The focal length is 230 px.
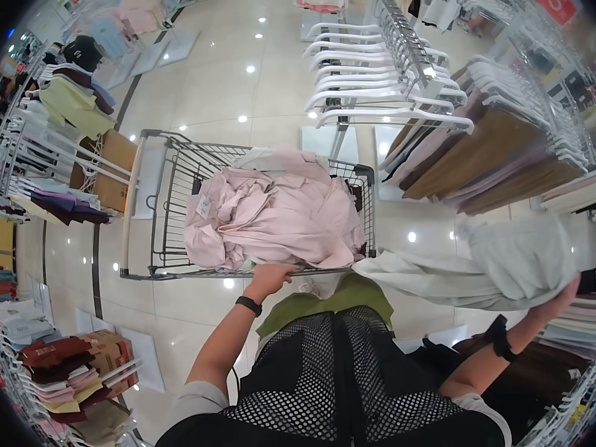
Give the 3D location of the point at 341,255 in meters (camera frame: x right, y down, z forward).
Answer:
(0.135, 0.102, 0.710)

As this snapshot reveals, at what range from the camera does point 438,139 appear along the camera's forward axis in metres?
0.737

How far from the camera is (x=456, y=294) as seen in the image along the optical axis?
48.3cm

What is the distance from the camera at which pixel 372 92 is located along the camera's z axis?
0.368 m

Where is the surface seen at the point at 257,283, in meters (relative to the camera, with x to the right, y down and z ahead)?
(-0.108, 0.158, 0.589)

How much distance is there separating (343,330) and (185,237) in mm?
583

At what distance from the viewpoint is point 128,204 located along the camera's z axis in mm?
599

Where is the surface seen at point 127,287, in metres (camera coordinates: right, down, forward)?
(-1.289, 0.480, 1.324)

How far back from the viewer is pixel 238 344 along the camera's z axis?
1.527 ft

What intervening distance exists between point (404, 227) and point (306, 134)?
1.130m

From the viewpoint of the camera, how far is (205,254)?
0.744 m

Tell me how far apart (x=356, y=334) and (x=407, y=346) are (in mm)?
1348

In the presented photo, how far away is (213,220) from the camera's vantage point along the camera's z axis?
2.785 ft

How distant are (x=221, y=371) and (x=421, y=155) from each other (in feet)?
3.412

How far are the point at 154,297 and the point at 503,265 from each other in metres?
1.925

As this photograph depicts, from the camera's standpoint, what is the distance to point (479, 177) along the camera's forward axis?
0.880 meters

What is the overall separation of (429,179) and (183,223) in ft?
3.841

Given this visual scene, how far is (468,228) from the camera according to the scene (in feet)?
1.519
